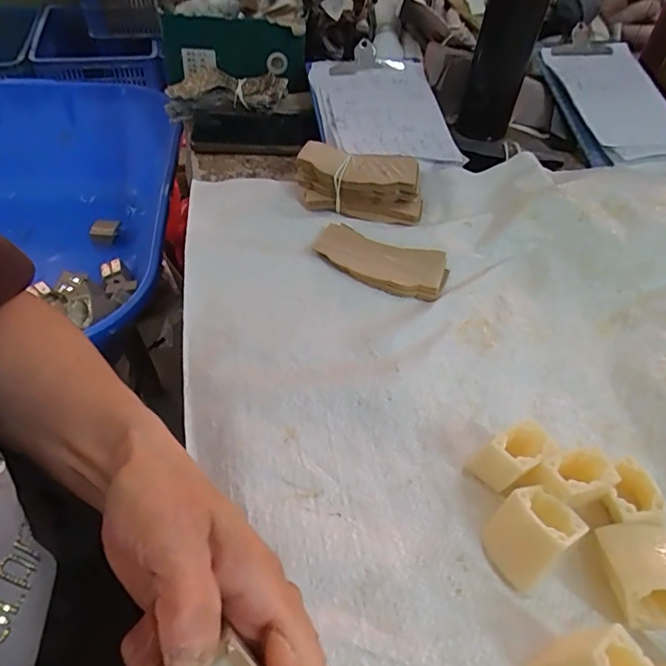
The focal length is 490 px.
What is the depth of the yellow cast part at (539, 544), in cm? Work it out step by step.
Endpoints: (561, 501), (495, 568)
True size ≈ 5.0 cm
Size in pixels = √((561 - 495)² + (568 - 501)²) = 94 px
Depth = focal length · true size / size in pixels = 490 · 5.0 / 94 = 26.1 cm
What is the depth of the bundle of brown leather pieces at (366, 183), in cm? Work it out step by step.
Endpoints: (296, 175), (420, 196)
True size ≈ 12.3 cm
Size in pixels = √((420 - 296)² + (196 - 175)²) = 126 px
Depth = focal length · true size / size in pixels = 490 · 12.3 / 126 = 47.8 cm
